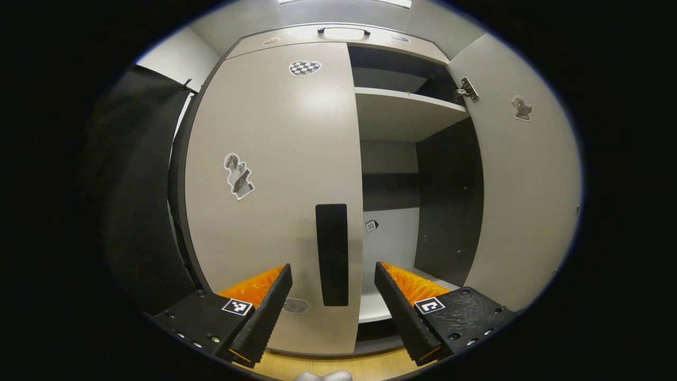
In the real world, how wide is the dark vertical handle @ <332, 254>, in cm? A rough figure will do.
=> Around 3 cm
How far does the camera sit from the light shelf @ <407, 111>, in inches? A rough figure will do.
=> Around 10 in
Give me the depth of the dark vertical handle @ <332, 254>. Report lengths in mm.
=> Around 174 mm
